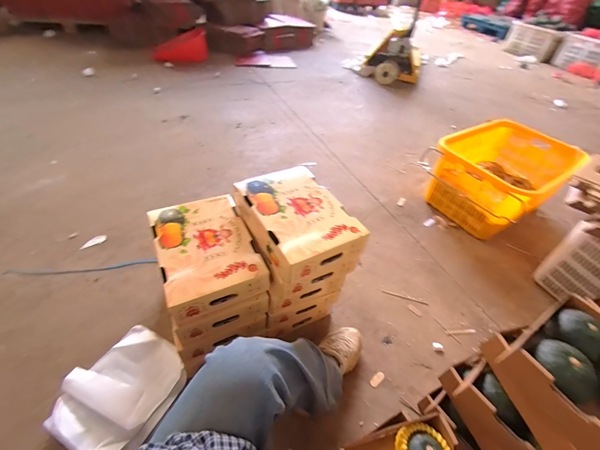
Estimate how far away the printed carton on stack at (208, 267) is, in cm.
71.3
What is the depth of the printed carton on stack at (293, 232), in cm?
75.3
